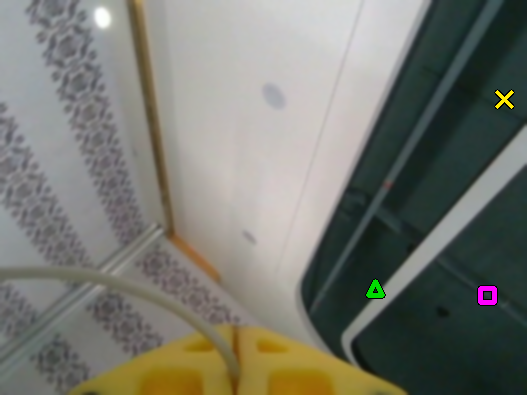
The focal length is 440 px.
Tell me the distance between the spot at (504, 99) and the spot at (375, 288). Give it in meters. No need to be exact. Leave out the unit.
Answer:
1.8
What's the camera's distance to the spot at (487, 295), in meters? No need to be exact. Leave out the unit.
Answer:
2.3
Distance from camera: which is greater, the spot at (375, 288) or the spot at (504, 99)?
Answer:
spot at (375, 288)
